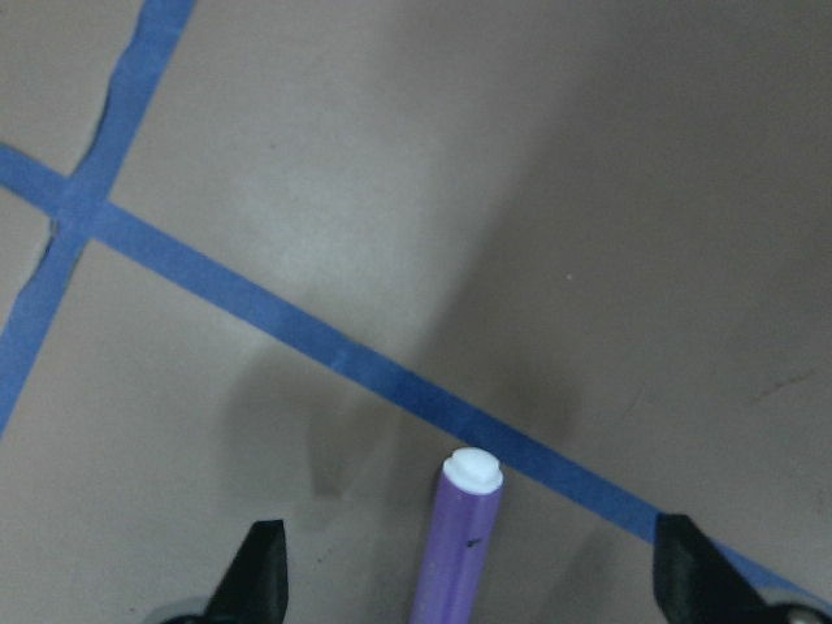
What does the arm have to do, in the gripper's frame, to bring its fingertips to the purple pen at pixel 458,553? Looks like 0.003 meters left, 0.002 meters down and 0.009 meters back.
